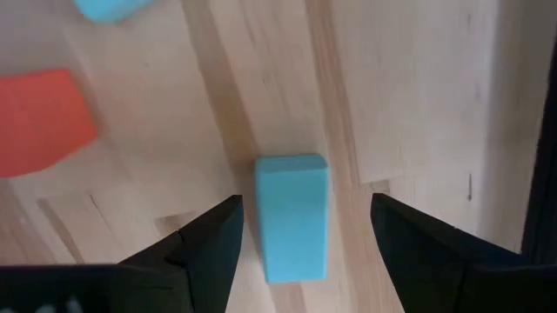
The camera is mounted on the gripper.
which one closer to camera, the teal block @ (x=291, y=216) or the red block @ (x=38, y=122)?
The red block
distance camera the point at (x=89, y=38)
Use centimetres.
10.4 cm
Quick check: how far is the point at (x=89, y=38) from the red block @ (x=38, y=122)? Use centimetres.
3.8 cm
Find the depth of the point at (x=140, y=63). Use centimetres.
10.9 cm
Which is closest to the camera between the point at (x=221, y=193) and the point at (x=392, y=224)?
The point at (x=392, y=224)
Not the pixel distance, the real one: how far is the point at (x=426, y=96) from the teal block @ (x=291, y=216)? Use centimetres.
7.7 cm
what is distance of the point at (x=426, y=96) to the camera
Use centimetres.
12.0 cm
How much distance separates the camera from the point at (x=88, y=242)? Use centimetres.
13.9 cm
